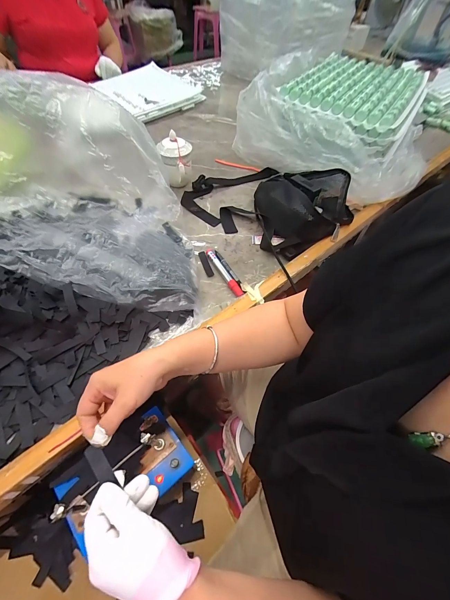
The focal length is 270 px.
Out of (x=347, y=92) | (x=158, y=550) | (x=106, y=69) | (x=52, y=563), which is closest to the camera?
(x=158, y=550)

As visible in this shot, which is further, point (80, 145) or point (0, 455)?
point (80, 145)

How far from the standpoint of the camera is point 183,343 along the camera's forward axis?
1.109ft

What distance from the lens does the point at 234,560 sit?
14.83 inches

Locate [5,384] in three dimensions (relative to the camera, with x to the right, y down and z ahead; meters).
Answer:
(-0.323, 0.125, 0.392)

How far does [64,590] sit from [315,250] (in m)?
0.738

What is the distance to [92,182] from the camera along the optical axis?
2.321ft

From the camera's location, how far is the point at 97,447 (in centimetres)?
29.4

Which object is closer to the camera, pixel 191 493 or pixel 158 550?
pixel 158 550

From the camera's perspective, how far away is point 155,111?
0.918m

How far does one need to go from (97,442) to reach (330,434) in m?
0.244

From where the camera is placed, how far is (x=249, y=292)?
507 millimetres

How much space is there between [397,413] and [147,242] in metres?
0.490

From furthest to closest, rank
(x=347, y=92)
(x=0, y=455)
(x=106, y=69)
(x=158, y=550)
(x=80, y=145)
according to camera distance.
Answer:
(x=106, y=69), (x=347, y=92), (x=80, y=145), (x=0, y=455), (x=158, y=550)

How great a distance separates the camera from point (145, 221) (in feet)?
1.989

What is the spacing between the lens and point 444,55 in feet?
2.709

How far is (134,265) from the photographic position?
491 millimetres

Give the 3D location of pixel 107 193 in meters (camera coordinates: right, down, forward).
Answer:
(-0.298, -0.270, 0.680)

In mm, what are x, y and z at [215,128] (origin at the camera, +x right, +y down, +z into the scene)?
(-36, -620, 965)

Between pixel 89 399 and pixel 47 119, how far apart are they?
1.734ft

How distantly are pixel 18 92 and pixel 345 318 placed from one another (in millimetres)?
675

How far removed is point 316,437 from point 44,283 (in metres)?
0.475

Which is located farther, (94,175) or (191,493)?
(94,175)
